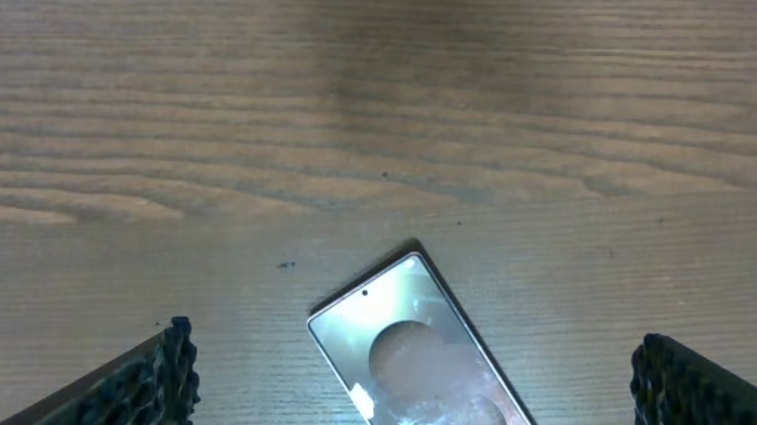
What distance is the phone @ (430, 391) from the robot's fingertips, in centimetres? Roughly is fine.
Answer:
Approximately 20 cm
